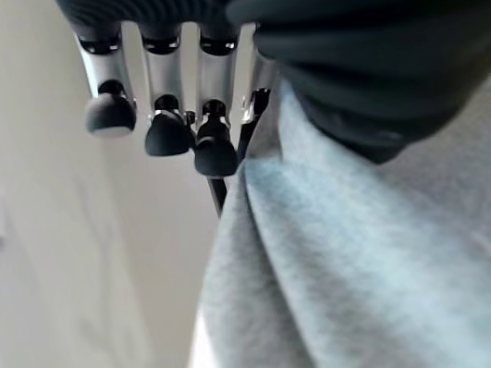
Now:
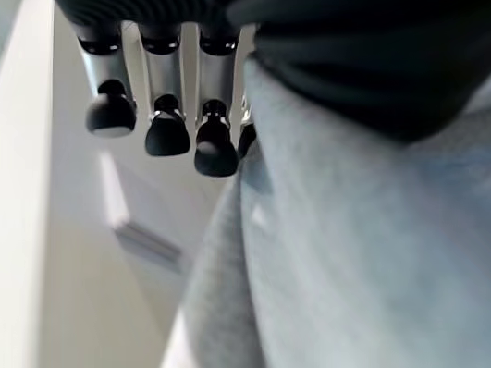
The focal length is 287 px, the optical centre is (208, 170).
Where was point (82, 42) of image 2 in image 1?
on the gripper
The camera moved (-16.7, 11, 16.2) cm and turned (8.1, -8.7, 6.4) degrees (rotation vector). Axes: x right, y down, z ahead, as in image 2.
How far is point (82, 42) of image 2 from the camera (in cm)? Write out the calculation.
In image 1: it moves with the camera, so can't triangulate
Estimated depth ≈ 9.3 cm
